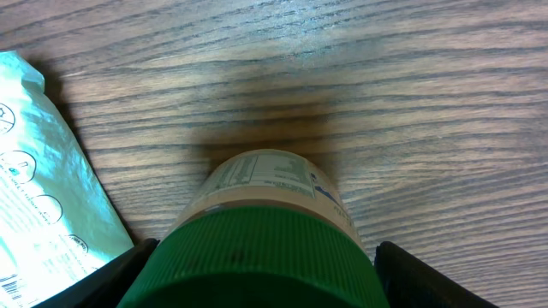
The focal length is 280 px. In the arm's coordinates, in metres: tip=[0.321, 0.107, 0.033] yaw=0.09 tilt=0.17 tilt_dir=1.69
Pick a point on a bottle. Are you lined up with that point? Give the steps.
Bottle: at (266, 183)
Going straight down, the gripper lands at: (272, 203)
Offset right in the image: about -0.002 m
Offset up in the image: about 0.026 m
Image right, in the arm's axes = (cos(yaw), sin(yaw)) = (cos(0.09), sin(0.09)) = (0.996, 0.090)
Image up, in the arm's axes = (-sin(yaw), cos(yaw)) = (-0.090, 0.996)
Move = offset right * image right + offset up * image up = -0.002 * (0.996, 0.090) + 0.026 * (-0.090, 0.996) = (-0.004, 0.026) m
Target = tip + move = (0.321, 0.107) + (-0.004, 0.026) = (0.317, 0.133) m
Distance to move = sqrt((-0.004)^2 + 0.026^2) = 0.026 m
Lined up (within 0.02 m)? 0.026 >= 0.02, so no
